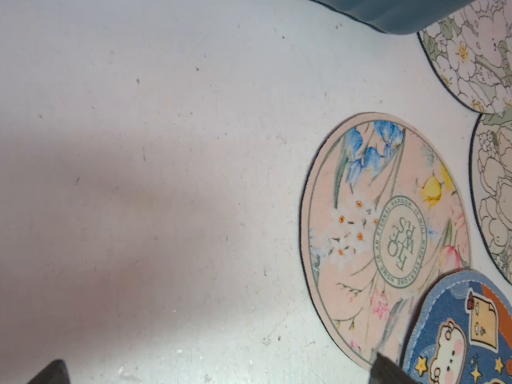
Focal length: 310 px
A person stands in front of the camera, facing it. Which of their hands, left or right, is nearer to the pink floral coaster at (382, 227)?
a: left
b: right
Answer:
a
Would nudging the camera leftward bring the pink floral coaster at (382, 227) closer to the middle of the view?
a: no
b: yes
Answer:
a
